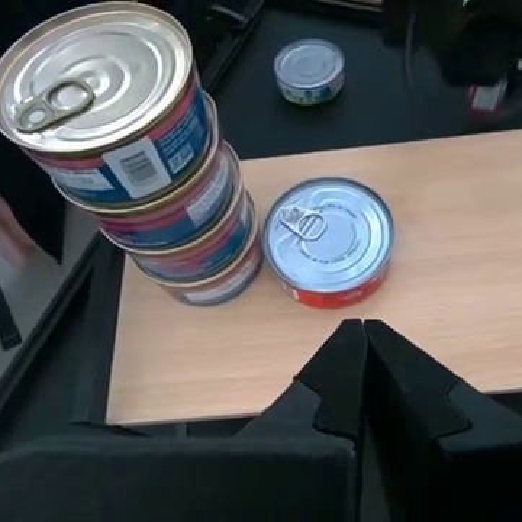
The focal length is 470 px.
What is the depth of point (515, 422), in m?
0.06
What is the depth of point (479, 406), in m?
0.07
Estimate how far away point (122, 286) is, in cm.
33.2
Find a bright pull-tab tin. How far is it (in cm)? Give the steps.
Pixel: (39, 115)
Endpoints: (16, 123), (89, 87)
Apparent size = √((89 − 16)² + (123 − 87)²) = 81 px
True size ≈ 3.2 cm
Depth = focal length × true size / apparent size = 470 × 3.2 / 81 = 18.6 cm
